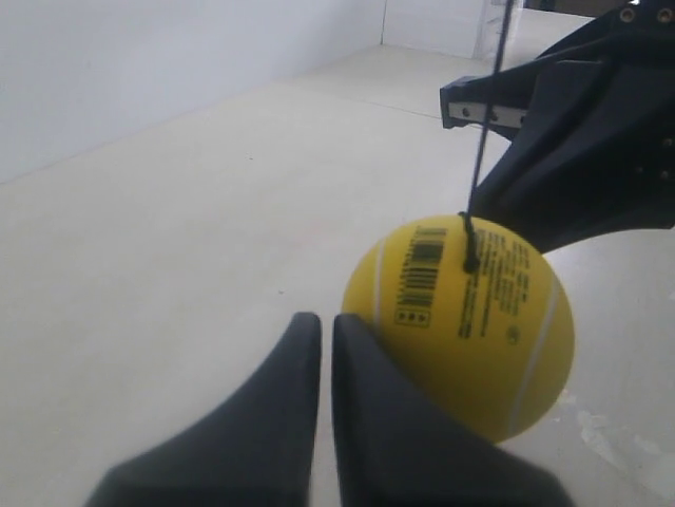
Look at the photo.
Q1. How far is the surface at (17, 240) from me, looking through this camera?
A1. About 47.5 cm.

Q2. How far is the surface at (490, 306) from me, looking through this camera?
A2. About 11.8 cm.

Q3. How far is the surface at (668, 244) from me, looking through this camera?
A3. About 49.3 cm.

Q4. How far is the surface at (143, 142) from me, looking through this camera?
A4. About 66.7 cm.

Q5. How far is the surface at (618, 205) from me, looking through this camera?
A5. About 17.6 cm.

